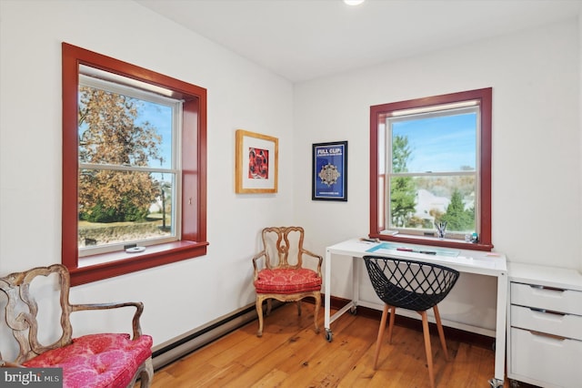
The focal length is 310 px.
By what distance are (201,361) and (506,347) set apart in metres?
2.16

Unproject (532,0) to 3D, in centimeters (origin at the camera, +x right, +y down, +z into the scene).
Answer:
(160, -128, 206)

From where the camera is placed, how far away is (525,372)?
1.99 meters

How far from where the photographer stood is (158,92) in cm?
242

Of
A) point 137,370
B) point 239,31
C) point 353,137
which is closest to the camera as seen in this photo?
point 137,370

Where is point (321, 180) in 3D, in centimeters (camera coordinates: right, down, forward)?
(34, -15, 349)

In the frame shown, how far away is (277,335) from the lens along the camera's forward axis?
9.06 feet

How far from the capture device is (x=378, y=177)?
3.13 metres

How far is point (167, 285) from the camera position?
234 centimetres

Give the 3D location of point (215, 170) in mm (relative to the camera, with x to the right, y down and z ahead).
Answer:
(-671, -205, 2736)

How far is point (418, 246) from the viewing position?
2832mm

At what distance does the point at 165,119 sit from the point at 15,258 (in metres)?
1.42

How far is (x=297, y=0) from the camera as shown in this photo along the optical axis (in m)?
2.08

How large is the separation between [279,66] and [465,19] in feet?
5.50

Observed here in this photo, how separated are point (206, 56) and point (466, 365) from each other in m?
3.18

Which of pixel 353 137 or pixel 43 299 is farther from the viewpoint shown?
pixel 353 137

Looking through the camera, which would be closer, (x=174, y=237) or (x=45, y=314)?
(x=45, y=314)

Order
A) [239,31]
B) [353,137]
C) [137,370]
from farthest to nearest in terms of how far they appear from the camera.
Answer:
[353,137]
[239,31]
[137,370]

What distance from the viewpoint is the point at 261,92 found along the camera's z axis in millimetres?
3236

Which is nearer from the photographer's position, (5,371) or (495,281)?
(5,371)

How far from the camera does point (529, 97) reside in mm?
2410

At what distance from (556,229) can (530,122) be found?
832mm

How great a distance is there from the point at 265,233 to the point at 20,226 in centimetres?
206
